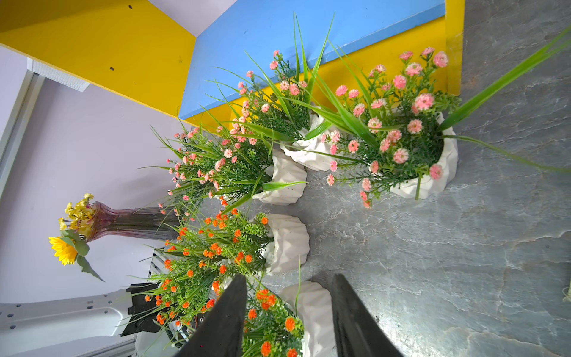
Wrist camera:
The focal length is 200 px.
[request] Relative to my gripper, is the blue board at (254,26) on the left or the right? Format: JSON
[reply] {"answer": "left"}
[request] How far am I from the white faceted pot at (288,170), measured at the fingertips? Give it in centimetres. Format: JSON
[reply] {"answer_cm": 24.6}
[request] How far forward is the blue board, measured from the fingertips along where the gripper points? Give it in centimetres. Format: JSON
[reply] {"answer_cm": 31.4}
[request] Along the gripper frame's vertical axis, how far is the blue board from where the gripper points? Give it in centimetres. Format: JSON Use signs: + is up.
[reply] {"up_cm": 14.0}
